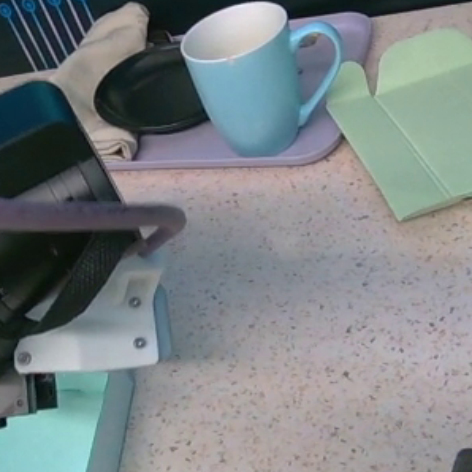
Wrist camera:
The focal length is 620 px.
[request] Looking at the light-blue mug at (243,67), how wide is it? I need it in cm. Leave out the unit.
[reply] 11.6
[request] Please determine how far apart the light-blue mug at (243,67) and the lilac tray at (298,144) are. I need it in cm. Leave out the unit.
[reply] 9.6
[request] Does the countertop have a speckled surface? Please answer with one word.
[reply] Yes
[request] how far away is the black plate at (156,97) from the camera in this shot
I need it in cm. Leave out the unit.
[reply] 61.4
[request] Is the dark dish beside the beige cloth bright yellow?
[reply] No, the dish beside the beige cloth is black.
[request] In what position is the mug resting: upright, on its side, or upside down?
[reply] Upright.
